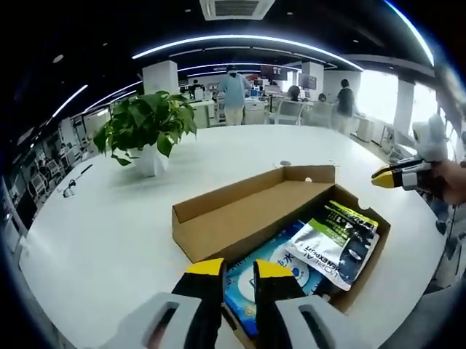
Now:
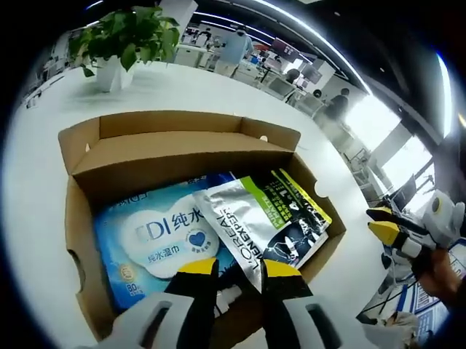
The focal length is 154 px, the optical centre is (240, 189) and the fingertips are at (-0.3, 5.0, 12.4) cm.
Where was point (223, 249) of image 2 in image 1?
[314, 272]
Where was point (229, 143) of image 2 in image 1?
[288, 199]
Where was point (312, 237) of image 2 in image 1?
[367, 242]
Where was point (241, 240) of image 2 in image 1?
[322, 262]
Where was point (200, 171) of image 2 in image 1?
[281, 228]
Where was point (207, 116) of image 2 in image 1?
[258, 178]
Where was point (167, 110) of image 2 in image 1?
[222, 187]
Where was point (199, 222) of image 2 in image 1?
[292, 262]
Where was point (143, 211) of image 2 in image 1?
[251, 267]
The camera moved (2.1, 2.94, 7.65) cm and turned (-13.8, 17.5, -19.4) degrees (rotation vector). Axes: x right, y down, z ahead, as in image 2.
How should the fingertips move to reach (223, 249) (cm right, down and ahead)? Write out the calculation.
In image 1: (314, 272)
Lens distortion: too large to triangulate
Depth ≈ 14.2 cm
Right of the camera ≈ -1.6 cm
Down from the camera ≈ 5.9 cm
Offset = (right, down, depth) - fingertips = (-1.6, 5.9, 14.2) - (-0.3, 5.0, 12.4) = (-1.3, 0.9, 1.8) cm
If I closed now, would that point be between the fingertips? no
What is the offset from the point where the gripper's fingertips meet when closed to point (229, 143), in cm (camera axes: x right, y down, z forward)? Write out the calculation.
In image 1: (288, 199)
Lens distortion: too large to triangulate
Depth ≈ 20.0 cm
Right of the camera ≈ -1.4 cm
Down from the camera ≈ -6.2 cm
Offset = (right, down, depth) - fingertips = (-1.4, -6.2, 20.0) - (-0.3, 5.0, 12.4) = (-1.1, -11.2, 7.6) cm
If I closed now, would that point be between the fingertips? no
